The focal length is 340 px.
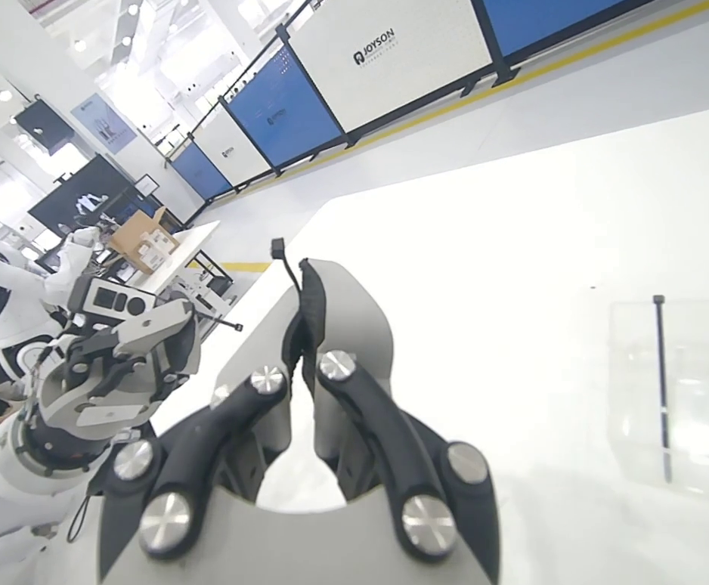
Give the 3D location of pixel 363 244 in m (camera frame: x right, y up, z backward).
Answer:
(0.011, 0.077, -0.540)

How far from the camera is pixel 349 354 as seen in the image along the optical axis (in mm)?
90

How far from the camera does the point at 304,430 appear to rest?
1.192 feet

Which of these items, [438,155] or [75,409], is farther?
[438,155]

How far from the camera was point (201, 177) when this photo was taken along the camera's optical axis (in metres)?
4.215

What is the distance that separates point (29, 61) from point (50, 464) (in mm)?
4092

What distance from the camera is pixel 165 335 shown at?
211 mm

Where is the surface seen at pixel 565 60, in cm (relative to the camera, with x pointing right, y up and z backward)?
(101.2, 112.3, -168.7)

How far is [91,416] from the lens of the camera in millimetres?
217

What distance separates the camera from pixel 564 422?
24.1 centimetres

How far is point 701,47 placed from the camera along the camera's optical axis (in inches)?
48.73

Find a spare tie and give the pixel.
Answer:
(660, 379)

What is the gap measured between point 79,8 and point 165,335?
542.7 centimetres

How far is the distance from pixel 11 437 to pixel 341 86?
8.927 ft

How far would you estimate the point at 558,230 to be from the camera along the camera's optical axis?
34.9 cm

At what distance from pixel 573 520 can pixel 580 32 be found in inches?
86.51
